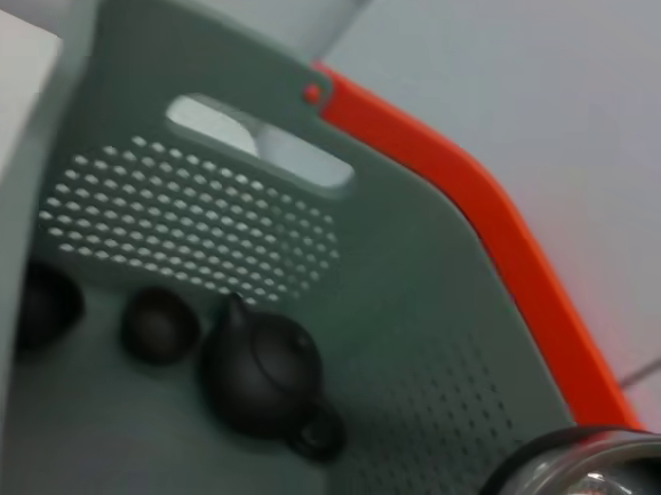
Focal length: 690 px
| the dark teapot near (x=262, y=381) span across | 0.090 m |
